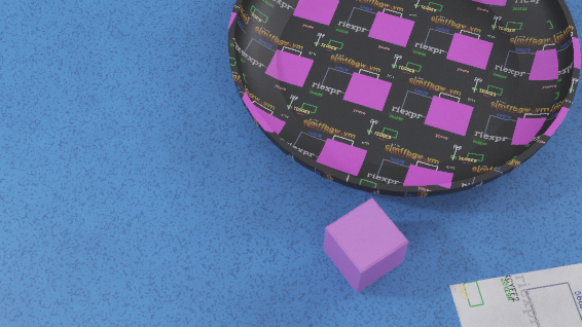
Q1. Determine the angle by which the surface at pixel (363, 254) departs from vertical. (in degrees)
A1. about 90 degrees

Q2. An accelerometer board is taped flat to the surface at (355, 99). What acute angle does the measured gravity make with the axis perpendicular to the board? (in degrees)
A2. about 0 degrees

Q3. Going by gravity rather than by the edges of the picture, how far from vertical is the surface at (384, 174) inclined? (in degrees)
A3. about 66 degrees

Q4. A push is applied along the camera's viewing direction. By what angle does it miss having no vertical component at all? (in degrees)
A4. about 61 degrees

